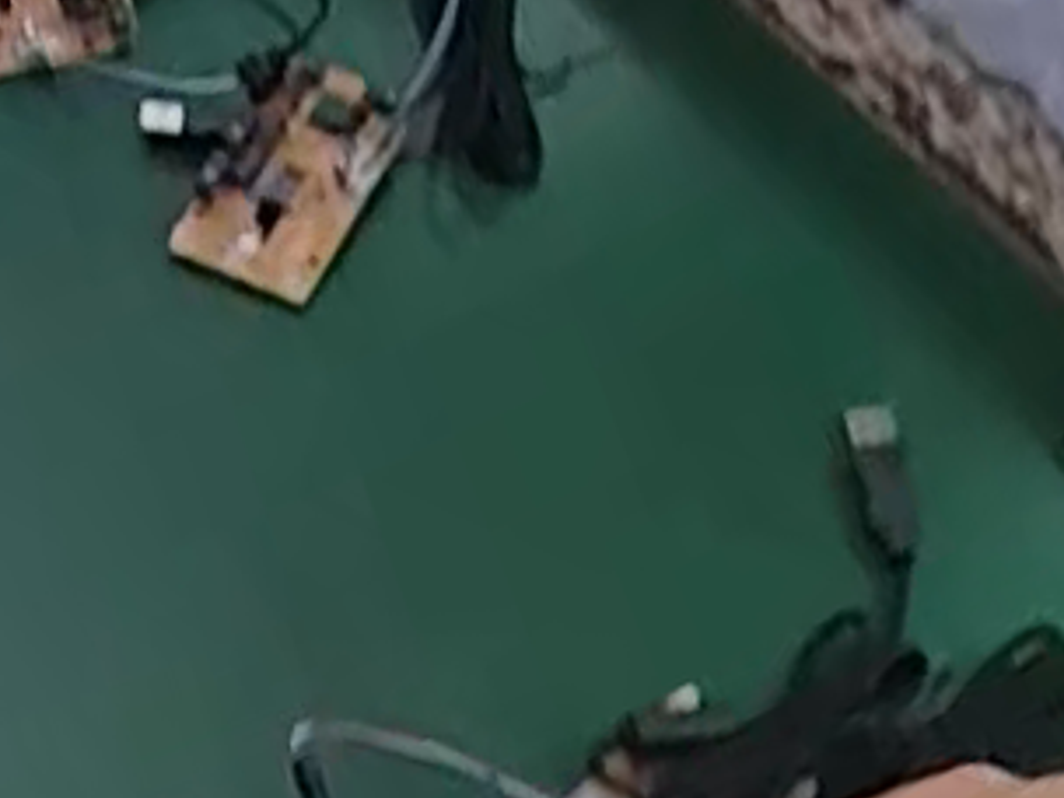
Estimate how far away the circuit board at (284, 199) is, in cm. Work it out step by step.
Edge pixels: (356, 72), (231, 284)
Physical size ≈ 7.2 cm
Size in pixels = √((356 - 231)² + (284 - 72)²) = 246 px
Focal length ≈ 2040 px
Distance = focal length · physical size / size in pixels = 2040 · 7.2 / 246 = 59.7 cm
